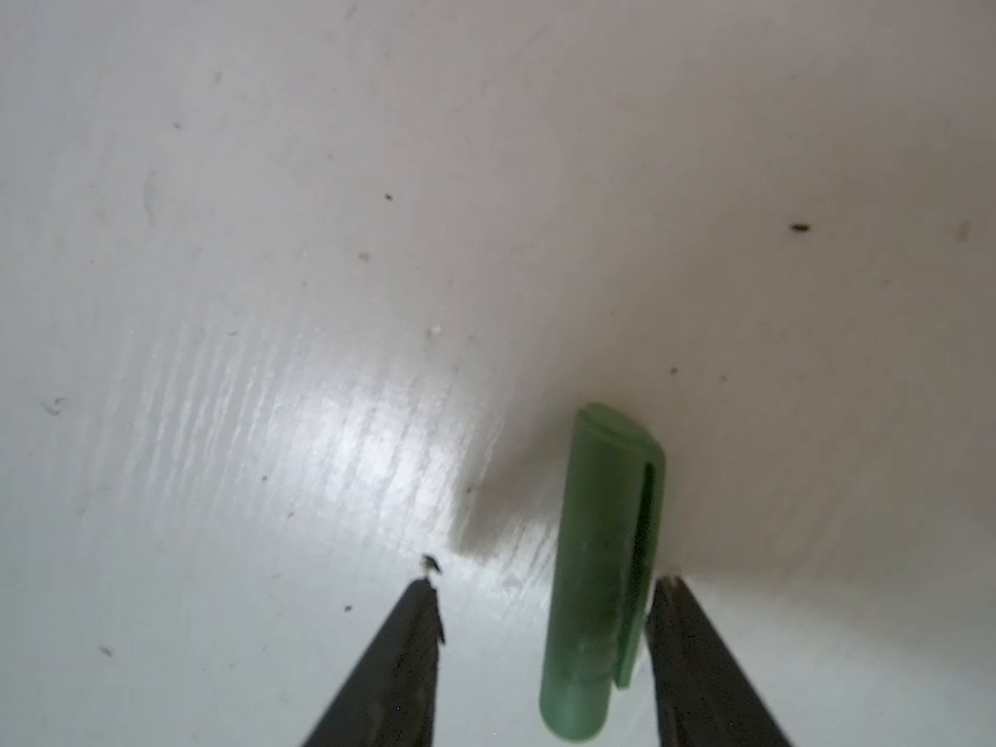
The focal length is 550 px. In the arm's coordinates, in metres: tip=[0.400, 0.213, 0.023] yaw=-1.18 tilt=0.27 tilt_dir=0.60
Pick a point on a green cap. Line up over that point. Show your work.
Green cap: at (603, 568)
Spot straight below the gripper: (539, 585)
Gap right in the image: about 0.012 m
Gap up in the image: about 0.007 m
Image right, in the arm's axes = (cos(yaw), sin(yaw)) = (cos(-1.18), sin(-1.18)) = (0.381, -0.925)
Image up, in the arm's axes = (-sin(yaw), cos(yaw)) = (0.925, 0.381)
Move = gap right * image right + gap up * image up = 0.012 * (0.381, -0.925) + 0.007 * (0.925, 0.381) = (0.011, -0.008) m
Target = tip + move = (0.400, 0.213) + (0.011, -0.008) = (0.411, 0.205) m
Distance to move = sqrt(0.011^2 + (-0.008)^2) = 0.014 m
Lined up already (within 0.02 m)? 0.014 < 0.02, so yes
